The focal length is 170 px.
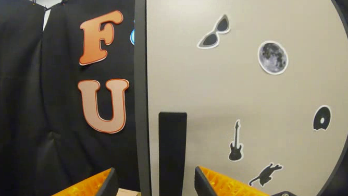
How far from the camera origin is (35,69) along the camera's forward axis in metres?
0.727

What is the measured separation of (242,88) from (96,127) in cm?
73.2

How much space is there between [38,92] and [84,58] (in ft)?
1.165

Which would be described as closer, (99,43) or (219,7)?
(219,7)

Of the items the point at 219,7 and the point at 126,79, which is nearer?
the point at 219,7

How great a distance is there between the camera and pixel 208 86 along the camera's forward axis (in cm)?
20.3

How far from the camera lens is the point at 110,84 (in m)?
0.738

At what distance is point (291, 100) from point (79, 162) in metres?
0.959

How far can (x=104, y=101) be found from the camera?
0.743 metres

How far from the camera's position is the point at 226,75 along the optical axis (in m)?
0.200

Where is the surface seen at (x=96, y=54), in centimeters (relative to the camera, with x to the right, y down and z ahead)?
(-37.6, -25.1, 76.1)

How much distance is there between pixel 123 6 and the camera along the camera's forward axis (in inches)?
29.80

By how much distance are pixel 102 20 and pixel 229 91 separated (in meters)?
0.859

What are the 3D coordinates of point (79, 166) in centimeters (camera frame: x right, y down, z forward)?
(-50.6, 43.3, 75.9)

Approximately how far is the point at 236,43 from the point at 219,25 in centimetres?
3.4

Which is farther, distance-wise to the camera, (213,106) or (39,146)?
(39,146)

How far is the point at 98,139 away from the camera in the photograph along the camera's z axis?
751mm

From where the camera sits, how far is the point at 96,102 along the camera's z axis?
74.7 cm

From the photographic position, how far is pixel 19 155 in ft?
1.808

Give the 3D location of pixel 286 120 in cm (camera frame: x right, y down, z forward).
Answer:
(15.4, 3.3, 19.5)

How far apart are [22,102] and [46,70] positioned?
261mm
